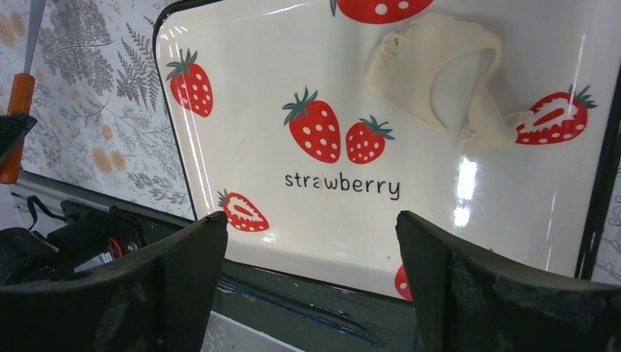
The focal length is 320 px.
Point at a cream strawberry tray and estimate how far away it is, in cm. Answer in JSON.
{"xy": [249, 147], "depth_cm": 30.9}
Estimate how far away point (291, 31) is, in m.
0.247
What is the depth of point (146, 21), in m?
0.314
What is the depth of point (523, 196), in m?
0.215
